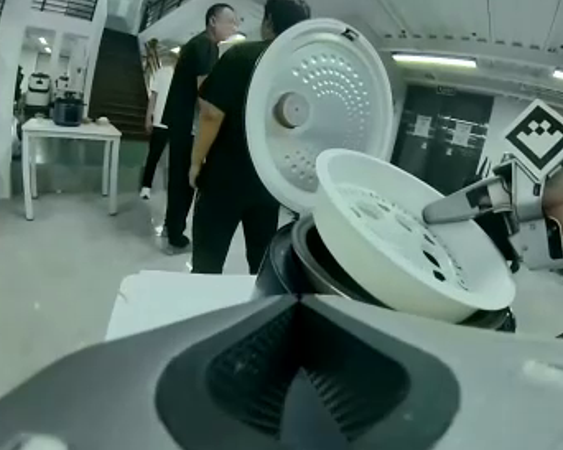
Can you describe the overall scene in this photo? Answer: A gripper's camera looks out over a bright indoor room, with an open pot-like appliance and a pale basket with holes right in front of it. Several people in the background stand or walk near a staircase, and a white table with some items on it is off to the left.
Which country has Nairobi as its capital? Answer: Kenya
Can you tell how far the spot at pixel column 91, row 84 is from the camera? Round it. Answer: ~10 ft
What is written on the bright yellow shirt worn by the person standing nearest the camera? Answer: The shirt is black, not yellow.
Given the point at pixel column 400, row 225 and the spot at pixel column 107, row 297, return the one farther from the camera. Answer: the spot at pixel column 107, row 297
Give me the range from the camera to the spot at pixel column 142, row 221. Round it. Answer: ~7 ft
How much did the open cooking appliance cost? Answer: I can't tell its price from a photo.
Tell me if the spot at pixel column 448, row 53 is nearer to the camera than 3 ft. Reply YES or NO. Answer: NO
